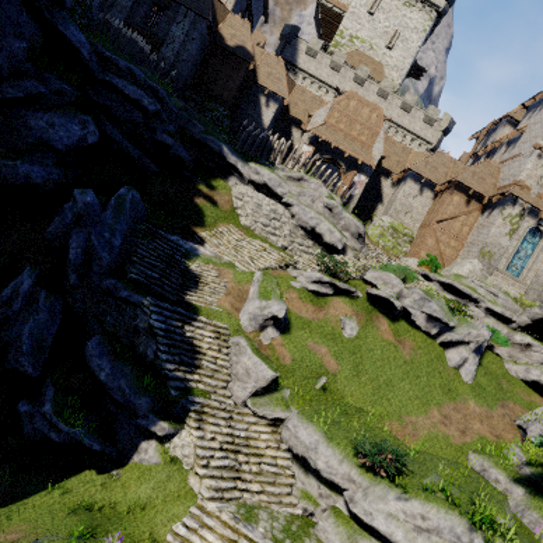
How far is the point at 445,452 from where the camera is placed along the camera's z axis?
61.1 feet

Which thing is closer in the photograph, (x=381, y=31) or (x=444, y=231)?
(x=444, y=231)

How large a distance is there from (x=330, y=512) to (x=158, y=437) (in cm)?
616

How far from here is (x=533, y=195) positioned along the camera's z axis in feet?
104

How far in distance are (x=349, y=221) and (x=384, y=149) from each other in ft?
35.5

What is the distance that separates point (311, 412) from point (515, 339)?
17.6 m

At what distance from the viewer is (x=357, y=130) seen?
124ft

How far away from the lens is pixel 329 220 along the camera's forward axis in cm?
3014

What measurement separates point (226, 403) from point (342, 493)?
525cm

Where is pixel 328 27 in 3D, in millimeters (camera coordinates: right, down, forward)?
(7334, -30748, 60756)

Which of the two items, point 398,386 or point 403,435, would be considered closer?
point 403,435

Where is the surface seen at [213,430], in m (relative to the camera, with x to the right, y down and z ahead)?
(-1.98, 5.47, 14.87)

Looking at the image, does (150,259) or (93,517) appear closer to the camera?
(93,517)

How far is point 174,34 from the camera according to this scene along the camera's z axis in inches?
1237

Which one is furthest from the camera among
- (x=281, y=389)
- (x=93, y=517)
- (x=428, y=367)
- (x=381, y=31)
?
(x=381, y=31)

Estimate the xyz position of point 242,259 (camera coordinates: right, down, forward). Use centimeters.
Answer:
(-152, -52, 2432)

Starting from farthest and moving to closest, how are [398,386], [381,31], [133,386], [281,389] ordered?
[381,31], [398,386], [281,389], [133,386]

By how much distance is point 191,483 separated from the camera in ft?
43.6

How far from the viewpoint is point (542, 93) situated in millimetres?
35265

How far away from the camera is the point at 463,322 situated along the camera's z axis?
25.2 m

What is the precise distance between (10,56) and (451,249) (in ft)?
97.7

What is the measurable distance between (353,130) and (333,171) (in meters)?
14.9

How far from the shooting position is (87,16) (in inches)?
958
